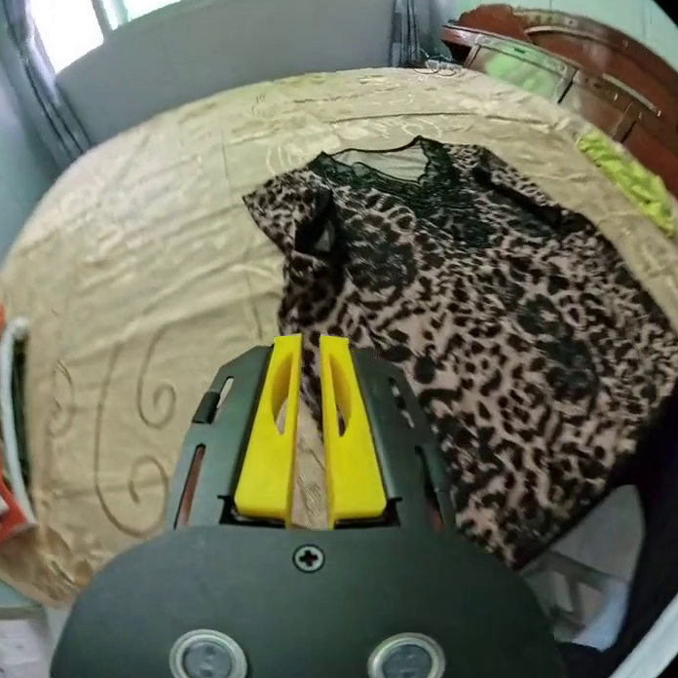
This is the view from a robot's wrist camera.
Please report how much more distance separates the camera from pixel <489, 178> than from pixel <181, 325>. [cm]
Roughly 12.9cm farther from the camera.
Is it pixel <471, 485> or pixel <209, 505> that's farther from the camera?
My answer is pixel <471, 485>.
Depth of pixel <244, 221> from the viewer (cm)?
Maybe 42.0cm.
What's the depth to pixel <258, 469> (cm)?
It's 6.7cm away.
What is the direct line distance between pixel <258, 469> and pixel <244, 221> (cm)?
Best guess: 44.3cm.
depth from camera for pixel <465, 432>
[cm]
Its depth is about 24.2cm.
